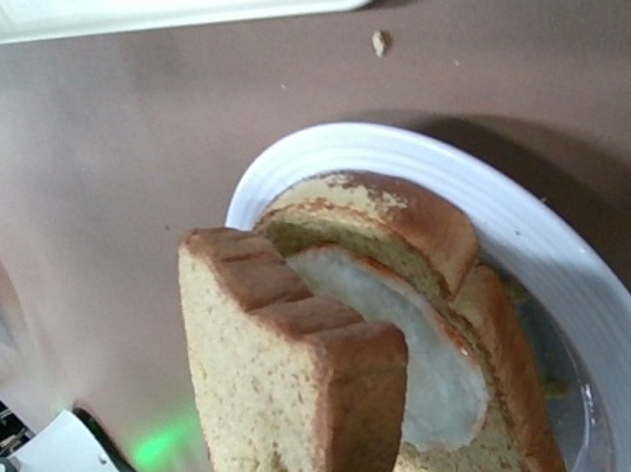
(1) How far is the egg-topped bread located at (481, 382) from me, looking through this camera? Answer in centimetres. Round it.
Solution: 20
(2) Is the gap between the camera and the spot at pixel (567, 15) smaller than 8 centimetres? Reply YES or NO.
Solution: NO
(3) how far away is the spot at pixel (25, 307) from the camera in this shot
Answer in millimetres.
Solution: 800
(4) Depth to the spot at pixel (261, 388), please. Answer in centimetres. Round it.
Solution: 16
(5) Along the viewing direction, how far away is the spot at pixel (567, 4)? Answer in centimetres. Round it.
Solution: 17
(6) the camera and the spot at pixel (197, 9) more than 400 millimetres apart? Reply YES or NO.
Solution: NO
